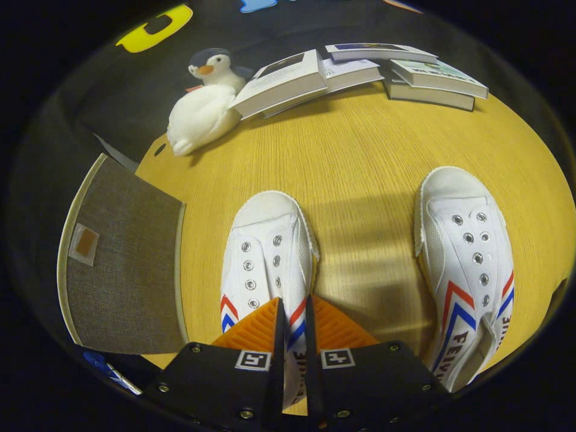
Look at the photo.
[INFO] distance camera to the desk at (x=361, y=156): 217 millimeters
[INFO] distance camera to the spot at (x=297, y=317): 120 millimeters
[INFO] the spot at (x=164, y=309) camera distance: 199 millimeters
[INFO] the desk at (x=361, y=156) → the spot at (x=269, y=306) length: 209 millimeters
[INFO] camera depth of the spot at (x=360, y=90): 273 millimeters
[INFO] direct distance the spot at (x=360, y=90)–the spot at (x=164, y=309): 512 millimeters
